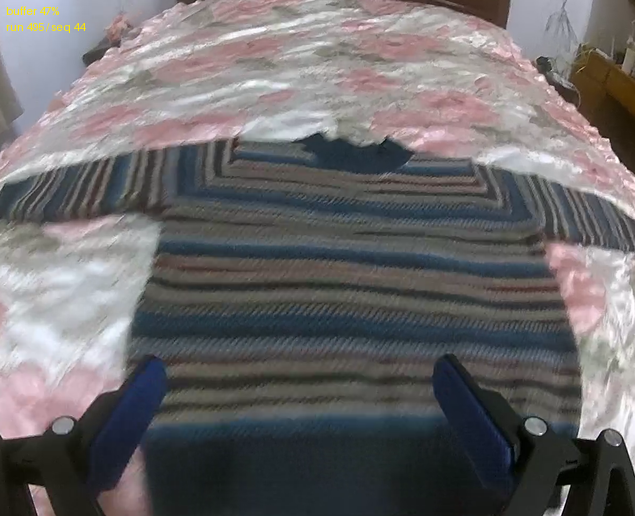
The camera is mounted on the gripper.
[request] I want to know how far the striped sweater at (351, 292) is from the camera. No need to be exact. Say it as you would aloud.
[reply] Thirty-four centimetres
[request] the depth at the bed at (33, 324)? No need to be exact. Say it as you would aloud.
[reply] Twenty-six centimetres
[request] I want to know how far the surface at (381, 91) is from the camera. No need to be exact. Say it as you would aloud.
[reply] Seventy centimetres
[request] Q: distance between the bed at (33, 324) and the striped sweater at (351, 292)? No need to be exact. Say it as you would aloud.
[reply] Thirty-seven centimetres
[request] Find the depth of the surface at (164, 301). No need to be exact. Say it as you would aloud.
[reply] Thirty centimetres
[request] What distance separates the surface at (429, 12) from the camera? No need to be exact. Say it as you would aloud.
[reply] One hundred ten centimetres
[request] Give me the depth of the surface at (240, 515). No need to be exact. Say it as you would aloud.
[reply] Nineteen centimetres
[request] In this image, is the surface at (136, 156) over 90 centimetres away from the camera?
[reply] No
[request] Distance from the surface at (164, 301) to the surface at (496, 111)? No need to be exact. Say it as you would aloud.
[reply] Eighty-four centimetres
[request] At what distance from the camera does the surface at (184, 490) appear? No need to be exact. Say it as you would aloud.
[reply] Twenty centimetres
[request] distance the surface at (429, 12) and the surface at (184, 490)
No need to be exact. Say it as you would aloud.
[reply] One hundred seventy-one centimetres
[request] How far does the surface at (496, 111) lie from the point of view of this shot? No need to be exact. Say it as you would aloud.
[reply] Sixty-eight centimetres
